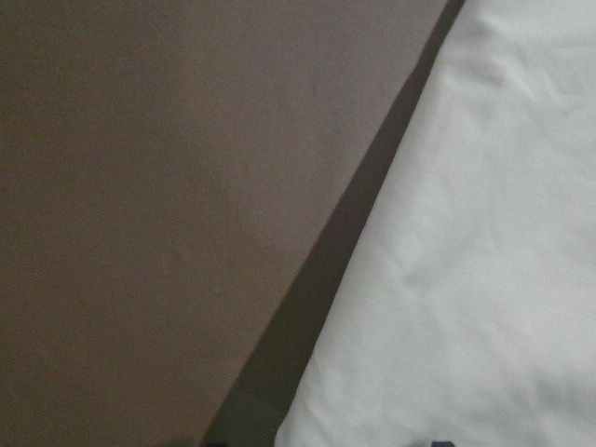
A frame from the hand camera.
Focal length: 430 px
Seen from the camera, the surface at (194, 63) lies at a depth of fifteen centimetres.
The distance between the lens and the surface at (217, 62) is fifteen centimetres.
The depth at the surface at (167, 388) is fifteen centimetres.
The range from the camera to the surface at (559, 64) is seventeen centimetres.
In camera coordinates, the surface at (203, 390) has a depth of fifteen centimetres.
